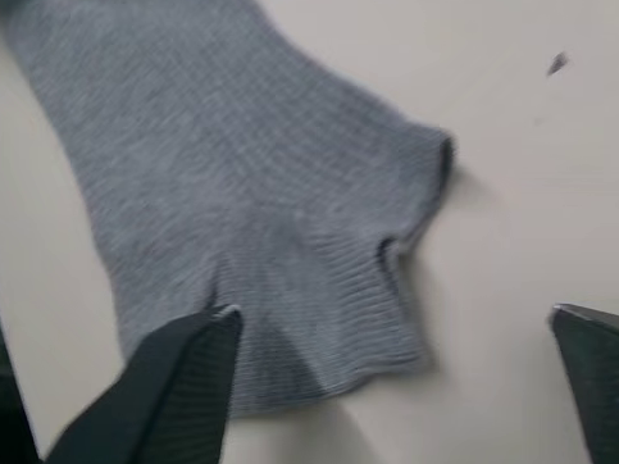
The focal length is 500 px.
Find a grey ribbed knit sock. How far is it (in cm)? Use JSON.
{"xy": [250, 181], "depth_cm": 13.0}
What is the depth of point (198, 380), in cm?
7.6
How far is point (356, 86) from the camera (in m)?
0.132
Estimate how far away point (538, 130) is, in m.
0.119
